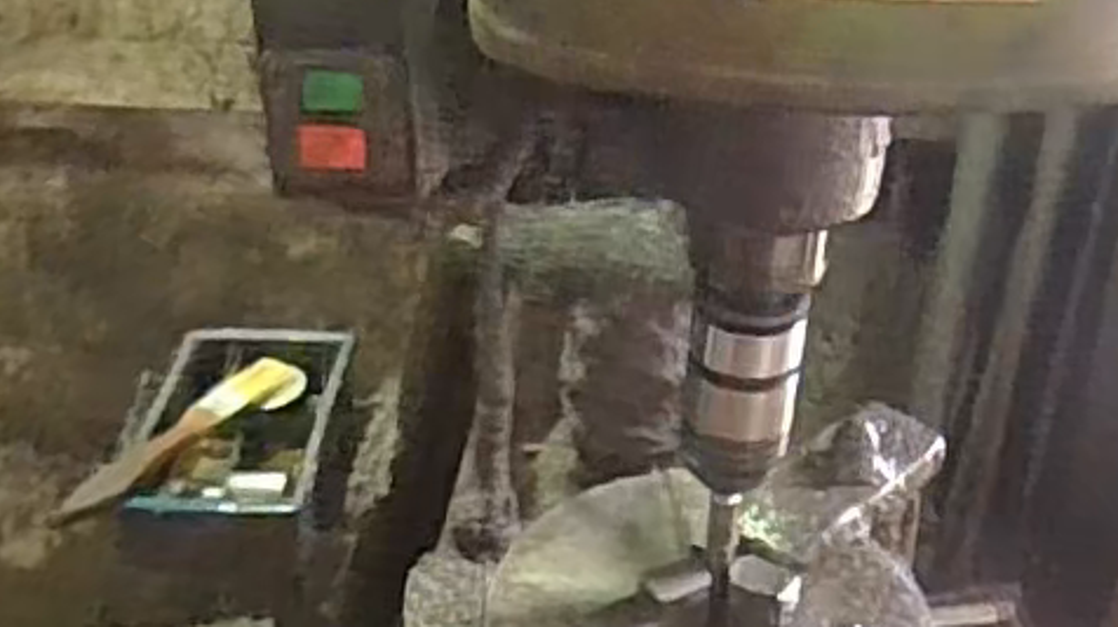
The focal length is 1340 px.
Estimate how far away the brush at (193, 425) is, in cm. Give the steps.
Edges: (51, 514), (306, 373)
Physical span across the view ≈ 15.4 cm
Span in pixels = √((306 - 51)² + (514 - 373)²) = 291 px
Depth = focal length × physical span / span in pixels = 1340 × 15.4 / 291 = 70.9 cm
